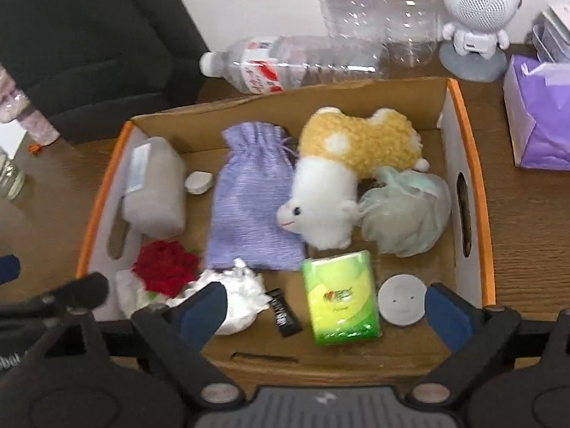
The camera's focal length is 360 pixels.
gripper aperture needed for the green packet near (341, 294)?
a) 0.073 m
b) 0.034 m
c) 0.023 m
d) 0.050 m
d) 0.050 m
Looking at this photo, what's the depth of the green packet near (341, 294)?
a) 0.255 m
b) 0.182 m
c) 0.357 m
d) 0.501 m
a) 0.255 m
